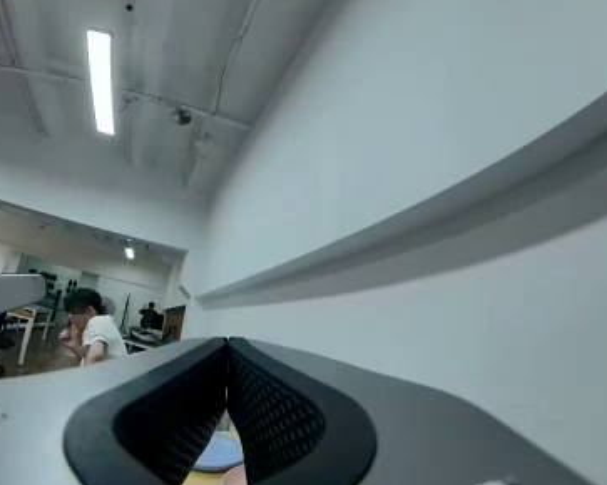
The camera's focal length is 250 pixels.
[INFO] the spot at (194, 158) depth value: 2.81m
[INFO] the spot at (178, 186) depth from viewpoint: 3.34m
[INFO] additional distance the spot at (174, 154) beyond the spot at (17, 300): 2.84m
[INFO] depth reading for the spot at (395, 112): 0.78m
[INFO] the spot at (450, 161) depth estimate: 0.60m
[INFO] the spot at (316, 81) z distance from camera: 1.31m
[INFO] line length the spot at (17, 300) to the spot at (395, 112): 0.97m
